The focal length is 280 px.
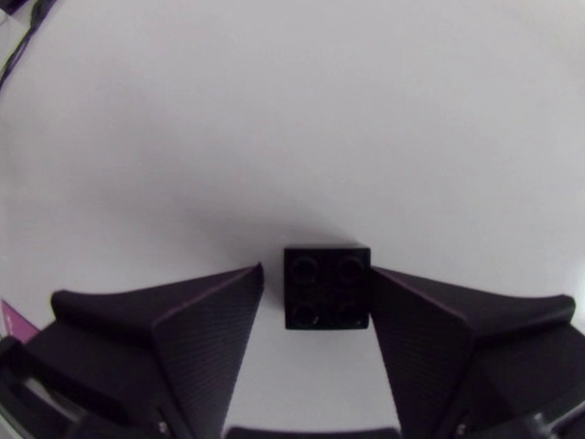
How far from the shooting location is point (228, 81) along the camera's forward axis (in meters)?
0.12

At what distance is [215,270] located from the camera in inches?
4.86

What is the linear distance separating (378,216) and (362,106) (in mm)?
51

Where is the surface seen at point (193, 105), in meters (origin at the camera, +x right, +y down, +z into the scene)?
(-0.052, -0.057, 0.126)

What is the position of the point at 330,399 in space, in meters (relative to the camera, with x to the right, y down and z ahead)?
(0.017, 0.091, 0.117)

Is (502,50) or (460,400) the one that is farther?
(502,50)

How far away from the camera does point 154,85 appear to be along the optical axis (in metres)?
0.13

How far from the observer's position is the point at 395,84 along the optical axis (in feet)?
0.38

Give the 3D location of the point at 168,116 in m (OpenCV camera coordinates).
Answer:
(-0.066, -0.053, 0.128)

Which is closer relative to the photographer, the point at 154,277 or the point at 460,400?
the point at 460,400

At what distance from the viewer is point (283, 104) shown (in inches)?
4.77

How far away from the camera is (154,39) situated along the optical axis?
0.13 meters

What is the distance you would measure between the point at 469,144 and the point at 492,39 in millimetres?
82

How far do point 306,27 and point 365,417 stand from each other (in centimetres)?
20.9

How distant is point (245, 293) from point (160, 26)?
0.552ft

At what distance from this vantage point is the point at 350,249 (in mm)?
99

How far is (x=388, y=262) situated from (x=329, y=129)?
6.5 centimetres

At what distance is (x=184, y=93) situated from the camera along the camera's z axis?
12.7 cm

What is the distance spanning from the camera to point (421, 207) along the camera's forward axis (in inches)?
4.49

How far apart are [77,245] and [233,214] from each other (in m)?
0.11

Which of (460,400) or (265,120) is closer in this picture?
(460,400)
